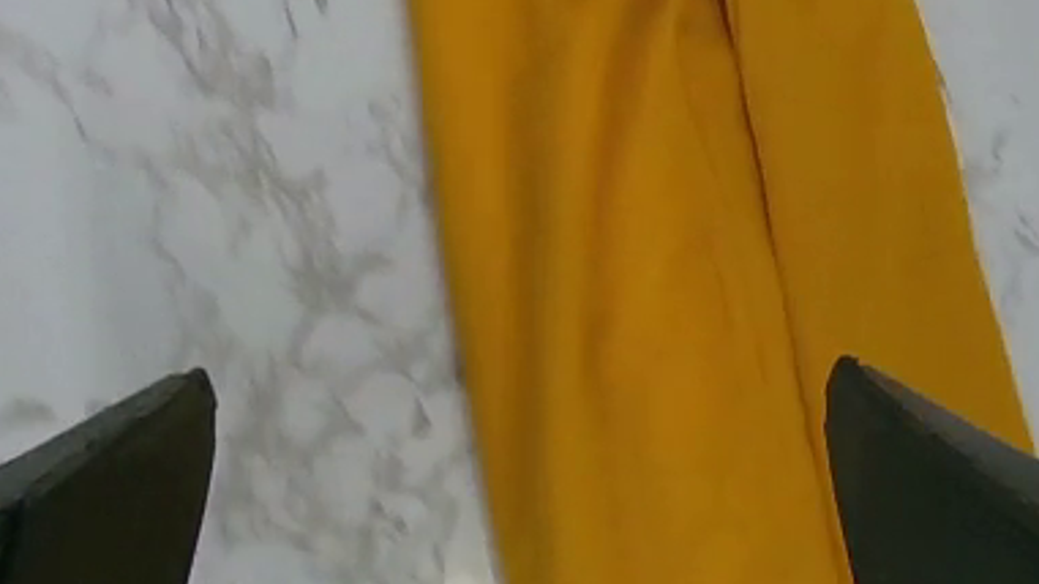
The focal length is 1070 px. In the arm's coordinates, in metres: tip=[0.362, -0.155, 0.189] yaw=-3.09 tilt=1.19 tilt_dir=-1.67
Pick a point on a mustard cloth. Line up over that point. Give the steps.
Mustard cloth: pixel (702, 200)
Spot straight below the gripper: (304, 486)
Gap right in the picture ≈ 0.129 m
Gap up in the picture ≈ 0.098 m
Picture right, in the arm's axes = (cos(yaw), sin(yaw)) = (cos(-3.09), sin(-3.09)) = (-0.999, -0.052)
Picture up, in the arm's axes = (-sin(yaw), cos(yaw)) = (0.052, -0.999)
Move = gap right * picture right + gap up * picture up = 0.129 * (-0.999, -0.052) + 0.098 * (0.052, -0.999) = (-0.124, -0.105) m
Goal = tip + move = (0.362, -0.155) + (-0.124, -0.105) = (0.238, -0.260) m
Length of the move = sqrt((-0.124)^2 + (-0.105)^2) = 0.162 m
Lined up before the move (within 0.02 m)? 0.162 >= 0.02, so no
